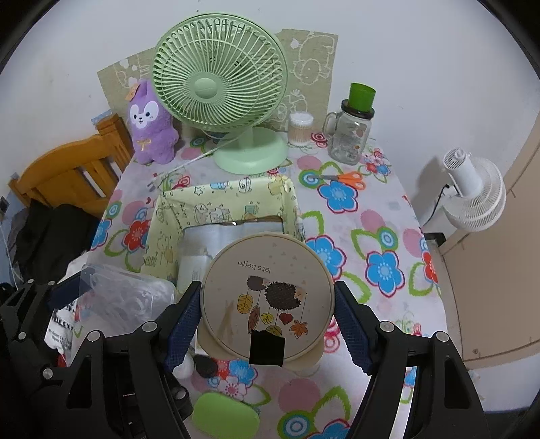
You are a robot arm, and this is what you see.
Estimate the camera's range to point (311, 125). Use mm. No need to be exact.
431 millimeters
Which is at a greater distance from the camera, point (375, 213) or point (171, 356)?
Point (375, 213)
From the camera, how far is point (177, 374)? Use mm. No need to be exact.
214 millimeters
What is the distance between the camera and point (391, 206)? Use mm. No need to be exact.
379 millimeters
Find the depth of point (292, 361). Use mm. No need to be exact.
94 millimeters
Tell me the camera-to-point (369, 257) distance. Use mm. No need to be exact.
322 millimeters
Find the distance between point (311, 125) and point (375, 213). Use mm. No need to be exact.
245 millimeters
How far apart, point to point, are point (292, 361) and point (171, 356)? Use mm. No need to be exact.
62 millimeters
